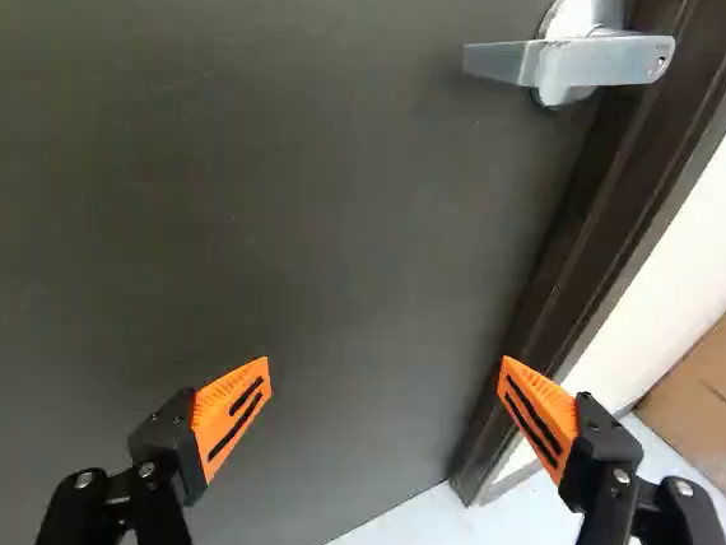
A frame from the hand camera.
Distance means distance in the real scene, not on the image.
<question>how far away is point (603, 385) from point (697, 497)
Tell me briefly.</question>
<answer>748 mm or so.</answer>
<question>Depth to point (178, 270), please. Answer in a sentence.</question>
<answer>Point (178, 270) sits about 229 mm away.</answer>
<question>What's the z-distance of point (455, 206) from the camera? Tell me briefly.</question>
<answer>Looks like 291 mm.</answer>
<question>What's the spatial distance between point (208, 471) and point (117, 487)? Tell me briefly.</question>
<answer>Best guess: 31 mm.</answer>
<question>Distance from camera to point (208, 471) minus distance to point (117, 487): what is it? Answer in a sentence.</question>
<answer>I'd say 22 mm.</answer>
<question>Say which is nearer to the lens: point (697, 497) or point (578, 102). Tell me briefly.</question>
<answer>point (697, 497)</answer>
<question>Judge whether point (603, 385) lies more than 1000 mm away from the camera. Yes or no?</question>
<answer>no</answer>
